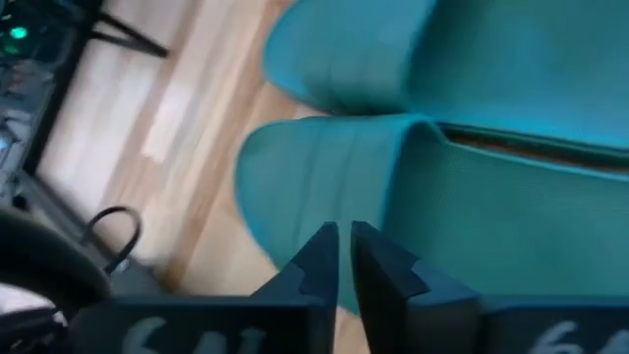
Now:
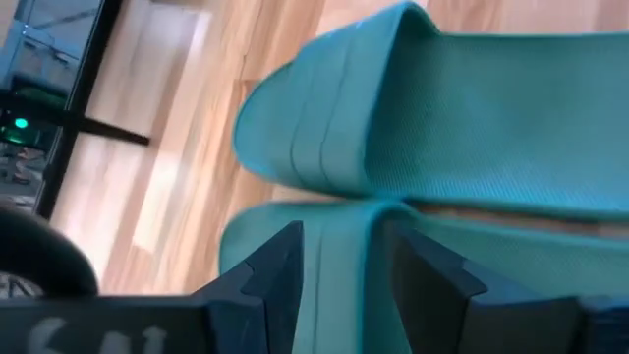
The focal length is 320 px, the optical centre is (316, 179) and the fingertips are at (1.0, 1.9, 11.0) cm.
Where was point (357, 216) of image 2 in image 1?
[390, 127]
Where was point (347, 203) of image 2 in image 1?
[380, 116]
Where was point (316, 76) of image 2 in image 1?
out of view
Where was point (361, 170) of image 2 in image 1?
[401, 86]
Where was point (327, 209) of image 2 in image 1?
[359, 122]
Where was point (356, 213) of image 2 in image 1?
[389, 125]
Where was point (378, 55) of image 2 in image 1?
out of view
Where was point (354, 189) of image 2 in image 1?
[390, 102]
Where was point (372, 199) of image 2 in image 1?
[406, 113]
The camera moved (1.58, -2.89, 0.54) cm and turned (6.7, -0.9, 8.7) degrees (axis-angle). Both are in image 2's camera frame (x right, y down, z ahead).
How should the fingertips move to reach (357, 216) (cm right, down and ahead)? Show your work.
Match in image 1: (390, 127)
Lens distortion: small
Without the rotation = (390, 127) rotated by (-6.7, 0.9, -8.7) degrees = (388, 154)
Disparity in y = 154 - 216 = -62 px
Pixels from centre = 154 - 179 = -25 px
Depth = (focal length * move down - pixels from centre * move ahead) / disparity = (320 * (-2.89) - (-25) * 0.54) / (-62) = (-924.8 - (-13.5)) / (-62) = -911.3 / (-62) = 14.7 cm
Right of the camera = (x - centre x) * depth / focal length = (357 - 316) * 14.7 / 320 = 1.9 cm
Down from the camera = (y - centre y) * depth / focal length = (216 - 179) * 14.7 / 320 = 1.7 cm
Offset = (right, down, depth) - fingertips = (1.9, 1.7, 14.7) - (1.0, 1.9, 11.0) = (0.9, -0.2, 3.7) cm
Between the fingers? no
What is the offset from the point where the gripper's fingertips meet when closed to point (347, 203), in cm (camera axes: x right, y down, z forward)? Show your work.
Match in image 1: (380, 116)
Lens distortion: small
Without the rotation = (380, 116) rotated by (-6.7, 0.9, -8.7) degrees = (377, 145)
Disparity in y = 145 - 203 = -58 px
Pixels from centre = 145 - 179 = -34 px
Depth = (focal length * move down - pixels from centre * move ahead) / disparity = (320 * (-2.89) - (-34) * 0.54) / (-58) = (-924.8 - (-18.36)) / (-58) = -906.44 / (-58) = 15.6 cm
Right of the camera = (x - centre x) * depth / focal length = (347 - 316) * 15.6 / 320 = 1.5 cm
Down from the camera = (y - centre y) * depth / focal length = (203 - 179) * 15.6 / 320 = 1.2 cm
Offset = (right, down, depth) - fingertips = (1.5, 1.2, 15.6) - (1.0, 1.9, 11.0) = (0.5, -0.7, 4.6) cm
Between the fingers? no
